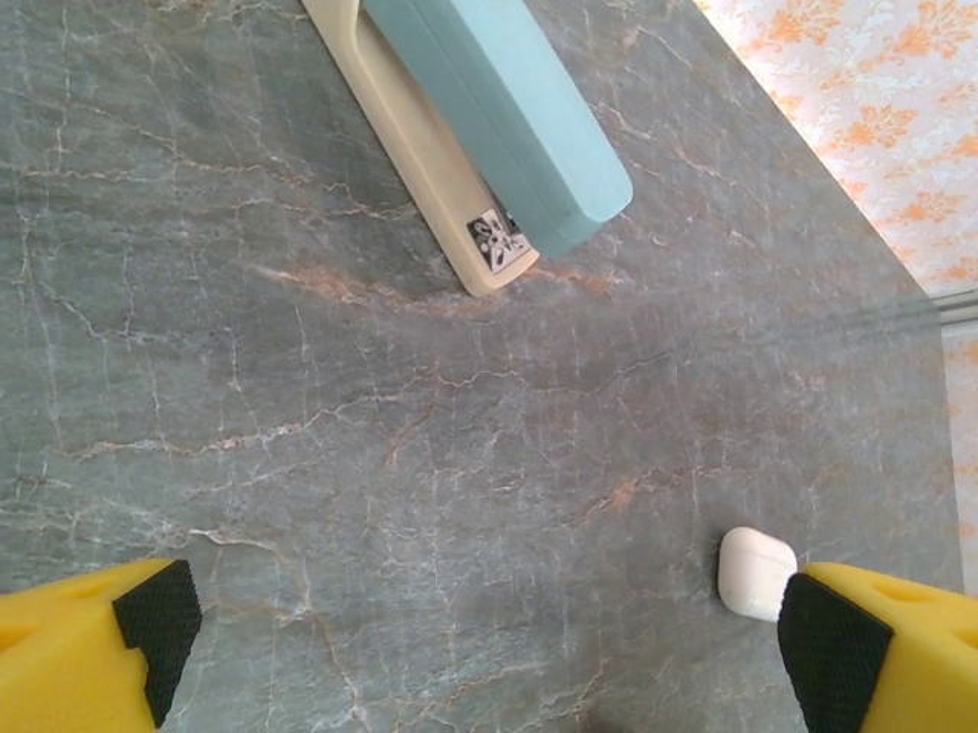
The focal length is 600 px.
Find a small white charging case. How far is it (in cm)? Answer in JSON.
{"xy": [757, 573], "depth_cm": 30.8}
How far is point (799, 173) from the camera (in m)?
0.48
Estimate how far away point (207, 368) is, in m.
0.17
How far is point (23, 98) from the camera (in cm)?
15.1
